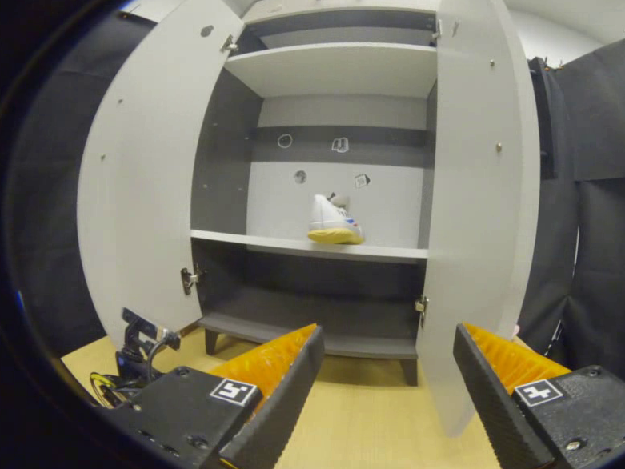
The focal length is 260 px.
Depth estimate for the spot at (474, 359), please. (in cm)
9.0 cm.
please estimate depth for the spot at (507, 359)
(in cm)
7.8 cm.
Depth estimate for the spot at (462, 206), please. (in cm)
22.3 cm.
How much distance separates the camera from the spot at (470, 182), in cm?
20.2 cm.
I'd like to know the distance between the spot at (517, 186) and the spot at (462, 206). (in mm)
108 mm.
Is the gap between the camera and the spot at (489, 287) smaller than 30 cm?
Yes.
